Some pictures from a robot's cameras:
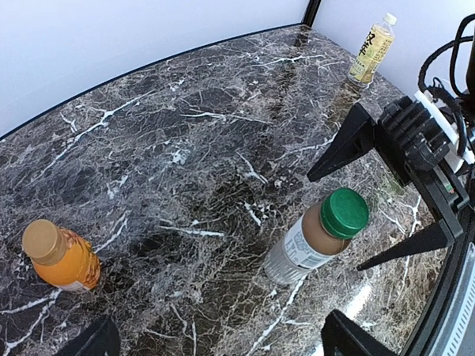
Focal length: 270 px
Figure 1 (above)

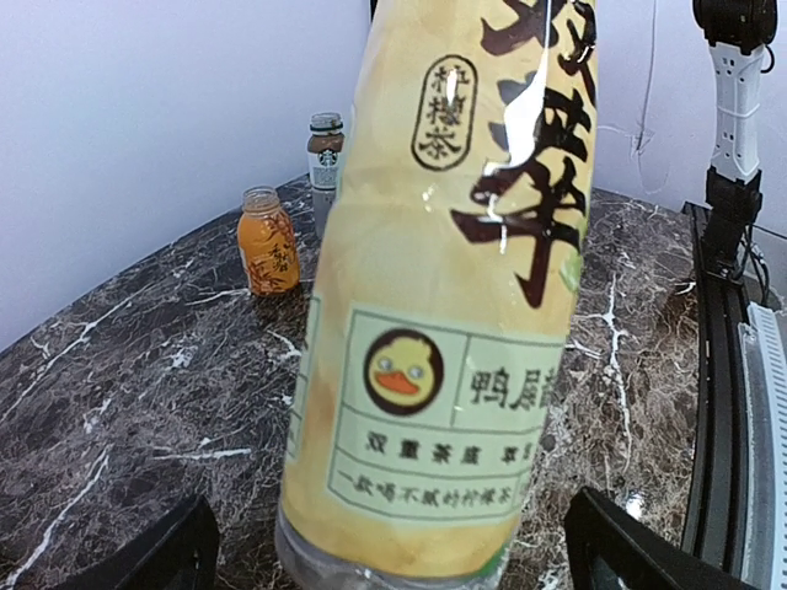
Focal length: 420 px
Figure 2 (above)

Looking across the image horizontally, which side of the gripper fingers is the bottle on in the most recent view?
left
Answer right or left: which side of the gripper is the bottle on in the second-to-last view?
right
